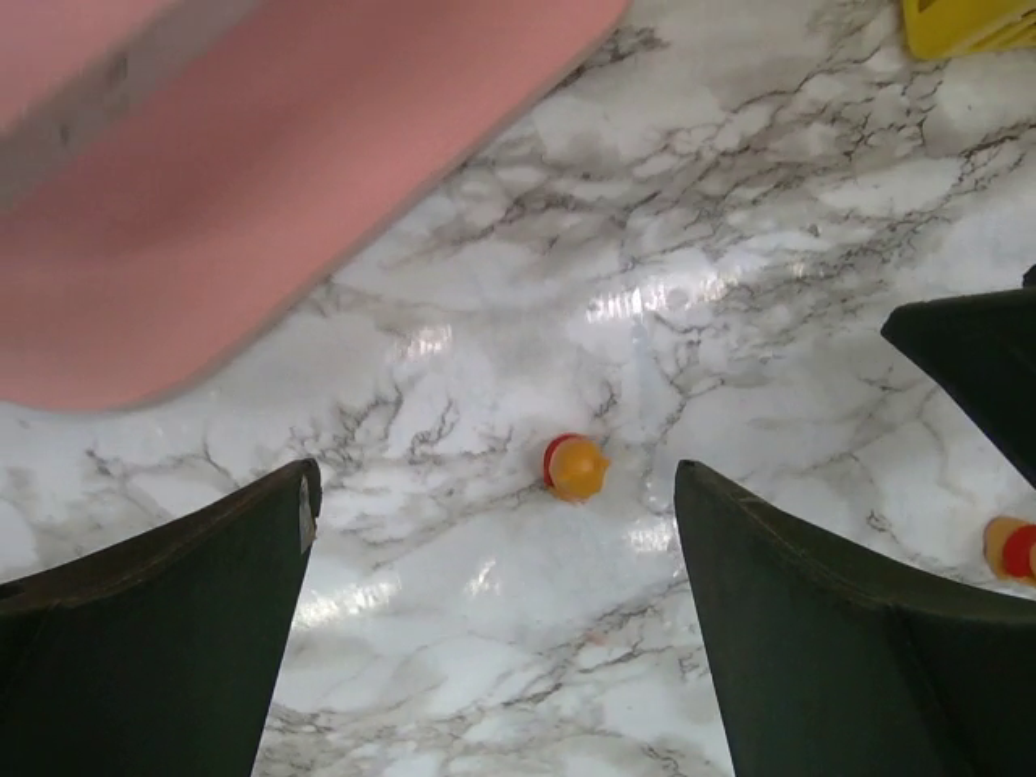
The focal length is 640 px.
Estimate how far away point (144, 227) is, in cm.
26.7
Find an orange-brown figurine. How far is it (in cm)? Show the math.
Pixel: (573, 462)
Endpoints: (577, 434), (577, 501)
Span in pixels = 501 - 434 = 67 px
True span ~ 2.8 cm
Depth = focal length * true span / span in pixels = 640 * 2.8 / 67 = 26.7 cm
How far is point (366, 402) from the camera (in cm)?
30.3
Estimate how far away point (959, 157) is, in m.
0.322
